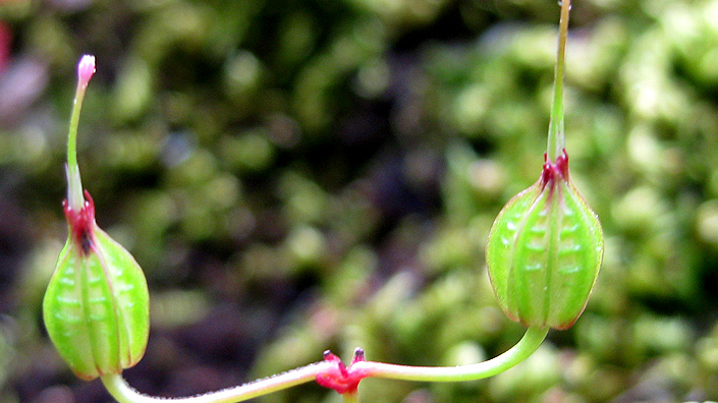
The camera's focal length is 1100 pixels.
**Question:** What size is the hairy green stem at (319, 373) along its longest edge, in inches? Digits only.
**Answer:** 0.7

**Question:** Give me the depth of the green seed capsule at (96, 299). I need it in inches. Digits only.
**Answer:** 1.9

